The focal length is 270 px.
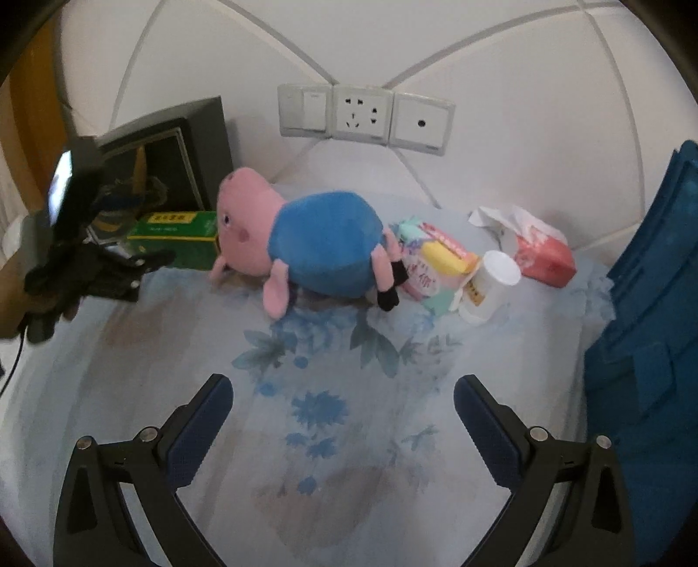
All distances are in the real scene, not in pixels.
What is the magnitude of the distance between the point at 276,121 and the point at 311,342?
0.34 metres

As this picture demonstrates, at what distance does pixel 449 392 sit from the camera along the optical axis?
23.1cm

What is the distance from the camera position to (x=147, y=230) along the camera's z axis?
0.28 m

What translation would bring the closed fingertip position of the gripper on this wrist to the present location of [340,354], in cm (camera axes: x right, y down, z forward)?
(-0.5, 1.7, 12.4)

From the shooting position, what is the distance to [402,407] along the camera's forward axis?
0.734 ft

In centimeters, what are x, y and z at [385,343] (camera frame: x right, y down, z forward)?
(4.1, 4.5, 26.2)

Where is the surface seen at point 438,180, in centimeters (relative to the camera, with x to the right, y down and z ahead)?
(14.7, -18.4, 37.4)

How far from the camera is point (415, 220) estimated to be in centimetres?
26.3

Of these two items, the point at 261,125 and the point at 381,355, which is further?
the point at 261,125

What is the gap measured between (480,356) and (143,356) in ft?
1.20

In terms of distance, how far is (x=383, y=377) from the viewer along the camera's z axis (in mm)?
241

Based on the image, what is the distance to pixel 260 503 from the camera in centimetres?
16.6

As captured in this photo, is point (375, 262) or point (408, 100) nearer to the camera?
point (375, 262)

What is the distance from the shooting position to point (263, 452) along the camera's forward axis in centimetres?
19.4

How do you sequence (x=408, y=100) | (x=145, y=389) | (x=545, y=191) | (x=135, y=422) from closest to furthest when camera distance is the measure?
1. (x=135, y=422)
2. (x=145, y=389)
3. (x=408, y=100)
4. (x=545, y=191)

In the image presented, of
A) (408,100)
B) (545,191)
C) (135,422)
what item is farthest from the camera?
(545,191)

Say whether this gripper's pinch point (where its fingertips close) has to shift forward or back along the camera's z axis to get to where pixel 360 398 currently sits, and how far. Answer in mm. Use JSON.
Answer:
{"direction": "forward", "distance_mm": 99}

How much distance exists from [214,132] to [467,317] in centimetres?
39.6

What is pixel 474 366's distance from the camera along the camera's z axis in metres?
0.25

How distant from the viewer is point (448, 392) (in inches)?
9.12

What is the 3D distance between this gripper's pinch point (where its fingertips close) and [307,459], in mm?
121

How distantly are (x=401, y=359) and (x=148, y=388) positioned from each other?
26.4 centimetres

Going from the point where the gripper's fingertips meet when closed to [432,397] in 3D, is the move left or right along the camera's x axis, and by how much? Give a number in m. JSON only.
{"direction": "right", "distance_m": 0.082}

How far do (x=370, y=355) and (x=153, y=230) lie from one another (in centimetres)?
30.9

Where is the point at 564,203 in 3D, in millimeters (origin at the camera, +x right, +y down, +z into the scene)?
(378, -162, 326)

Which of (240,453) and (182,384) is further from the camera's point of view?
(182,384)

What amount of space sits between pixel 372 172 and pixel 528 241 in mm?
255
